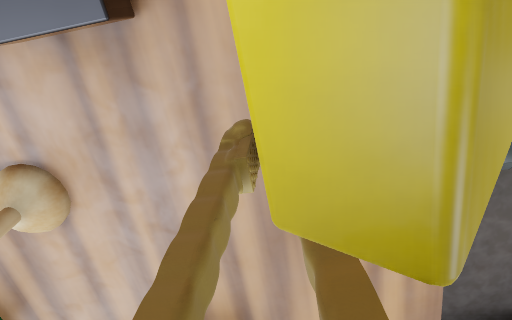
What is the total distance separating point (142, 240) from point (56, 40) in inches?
7.33

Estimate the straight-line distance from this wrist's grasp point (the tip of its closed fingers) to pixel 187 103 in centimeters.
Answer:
10.6

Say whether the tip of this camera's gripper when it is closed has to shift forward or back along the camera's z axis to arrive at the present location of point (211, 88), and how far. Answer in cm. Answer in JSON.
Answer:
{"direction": "forward", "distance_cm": 7.7}

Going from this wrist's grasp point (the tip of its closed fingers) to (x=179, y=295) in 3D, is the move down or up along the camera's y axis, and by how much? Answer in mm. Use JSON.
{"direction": "down", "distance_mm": 42}

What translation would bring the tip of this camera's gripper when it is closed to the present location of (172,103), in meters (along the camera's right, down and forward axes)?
(-0.069, -0.034, 0.083)

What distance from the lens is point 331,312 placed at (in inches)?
2.59

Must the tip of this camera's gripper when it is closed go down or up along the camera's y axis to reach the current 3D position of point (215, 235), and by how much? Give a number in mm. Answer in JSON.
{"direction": "down", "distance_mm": 34}

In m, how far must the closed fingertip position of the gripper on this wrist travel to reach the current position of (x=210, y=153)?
0.109

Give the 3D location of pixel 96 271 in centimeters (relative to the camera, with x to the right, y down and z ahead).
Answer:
(-16.4, 11.4, 33.4)

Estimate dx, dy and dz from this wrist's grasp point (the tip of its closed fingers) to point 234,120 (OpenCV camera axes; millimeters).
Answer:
(-20, -22, 88)

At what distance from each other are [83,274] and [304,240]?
1.078ft

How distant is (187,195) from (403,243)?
277mm

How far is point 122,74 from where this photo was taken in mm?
247

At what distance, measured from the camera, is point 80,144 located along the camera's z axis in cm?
27.3

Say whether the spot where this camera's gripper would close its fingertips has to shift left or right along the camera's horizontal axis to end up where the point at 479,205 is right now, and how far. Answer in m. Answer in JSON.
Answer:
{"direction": "right", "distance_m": 0.017}

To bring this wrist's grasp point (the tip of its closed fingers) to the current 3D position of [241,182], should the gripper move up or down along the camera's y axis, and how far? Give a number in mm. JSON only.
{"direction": "down", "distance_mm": 20}

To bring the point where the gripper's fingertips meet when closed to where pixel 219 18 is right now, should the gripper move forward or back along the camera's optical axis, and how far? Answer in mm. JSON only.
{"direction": "forward", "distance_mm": 56}

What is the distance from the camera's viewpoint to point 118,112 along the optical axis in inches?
10.25

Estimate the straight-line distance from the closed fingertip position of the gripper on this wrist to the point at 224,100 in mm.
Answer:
93

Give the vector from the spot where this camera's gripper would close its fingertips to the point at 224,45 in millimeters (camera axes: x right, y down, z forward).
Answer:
(-26, -73, 64)
